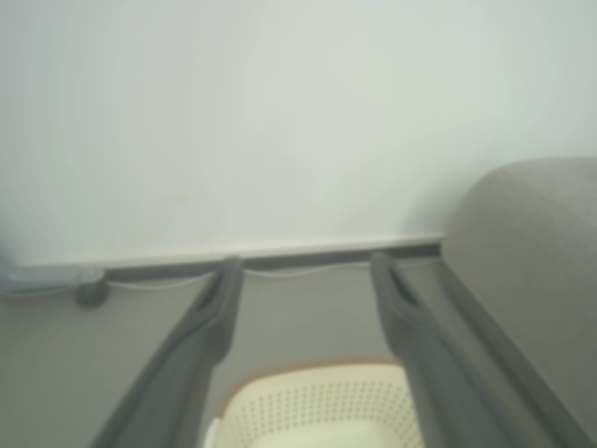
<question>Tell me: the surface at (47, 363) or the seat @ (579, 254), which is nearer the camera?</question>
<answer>The seat @ (579, 254)</answer>
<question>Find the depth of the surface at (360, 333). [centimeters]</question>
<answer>Approximately 64.6 cm</answer>
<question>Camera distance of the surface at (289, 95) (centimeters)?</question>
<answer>Approximately 56.4 cm</answer>
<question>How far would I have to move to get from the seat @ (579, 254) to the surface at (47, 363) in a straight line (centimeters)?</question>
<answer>Approximately 87.0 cm</answer>
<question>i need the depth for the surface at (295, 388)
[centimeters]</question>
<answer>Approximately 43.7 cm</answer>
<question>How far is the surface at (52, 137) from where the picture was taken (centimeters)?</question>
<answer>Approximately 53.9 cm</answer>
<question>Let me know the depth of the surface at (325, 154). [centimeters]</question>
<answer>Approximately 64.6 cm</answer>
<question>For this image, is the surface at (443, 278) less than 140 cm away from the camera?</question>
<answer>Yes</answer>
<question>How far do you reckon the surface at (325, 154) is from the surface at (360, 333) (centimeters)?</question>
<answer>Approximately 37.2 cm</answer>
